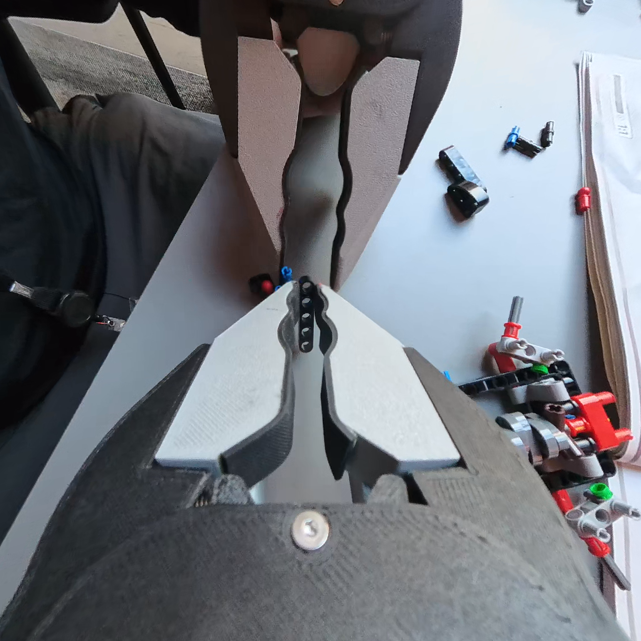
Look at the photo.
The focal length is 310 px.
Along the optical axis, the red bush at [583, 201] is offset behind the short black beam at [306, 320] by 4.5 cm.
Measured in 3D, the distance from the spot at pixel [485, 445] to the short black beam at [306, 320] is 9.1 cm.
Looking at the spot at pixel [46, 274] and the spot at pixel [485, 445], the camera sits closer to the spot at pixel [485, 445].
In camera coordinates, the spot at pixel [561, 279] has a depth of 18.4 cm.
